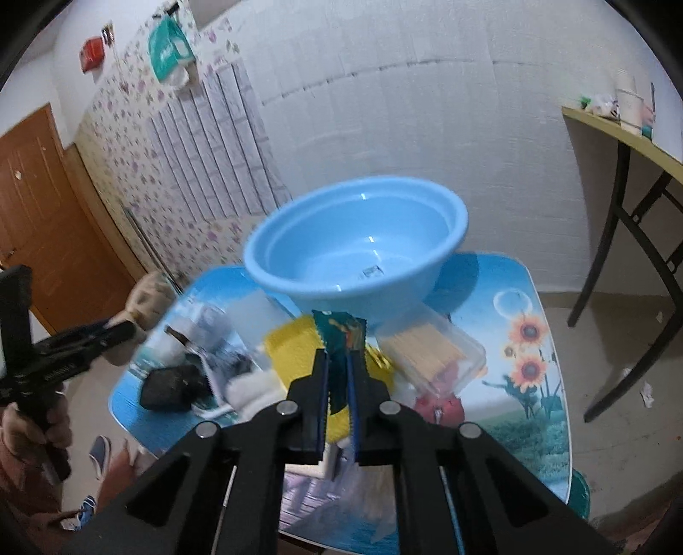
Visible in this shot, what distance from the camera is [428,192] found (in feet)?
1.020

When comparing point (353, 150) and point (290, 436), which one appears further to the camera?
point (353, 150)

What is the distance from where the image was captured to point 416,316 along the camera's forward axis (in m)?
0.263

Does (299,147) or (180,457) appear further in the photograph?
(299,147)

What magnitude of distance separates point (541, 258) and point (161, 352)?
1041mm

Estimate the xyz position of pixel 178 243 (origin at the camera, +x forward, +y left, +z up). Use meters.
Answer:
(1.302, 0.929, 0.254)

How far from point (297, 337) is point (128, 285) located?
2.261m

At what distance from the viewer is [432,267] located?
193mm

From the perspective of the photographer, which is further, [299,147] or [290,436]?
[299,147]

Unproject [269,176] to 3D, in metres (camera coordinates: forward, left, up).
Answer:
(0.842, 0.243, 0.390)

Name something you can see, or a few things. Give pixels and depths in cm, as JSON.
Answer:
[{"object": "dark green sachet", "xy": [342, 337], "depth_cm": 12.4}]

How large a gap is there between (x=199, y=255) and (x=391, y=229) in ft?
4.153

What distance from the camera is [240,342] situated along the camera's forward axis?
0.312 metres

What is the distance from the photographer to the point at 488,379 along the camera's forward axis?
0.642ft

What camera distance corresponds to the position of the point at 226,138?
0.765 meters

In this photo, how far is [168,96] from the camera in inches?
26.02

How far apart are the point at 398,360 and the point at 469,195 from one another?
2.100ft

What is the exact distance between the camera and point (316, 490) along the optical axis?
0.160 meters
